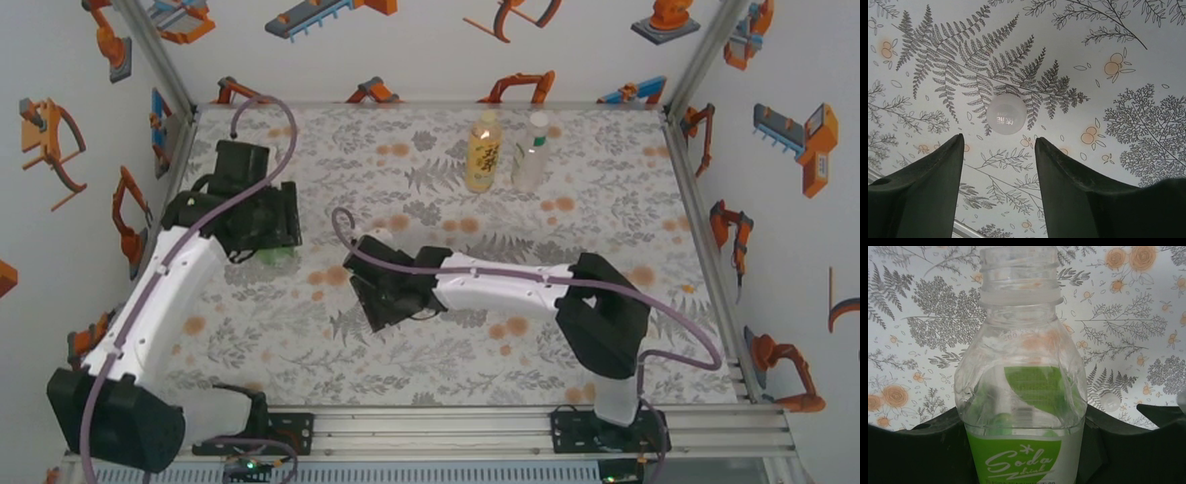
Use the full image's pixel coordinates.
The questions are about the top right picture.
The breadth of the white bottle cap at column 1006, row 115 is about 3.4cm.
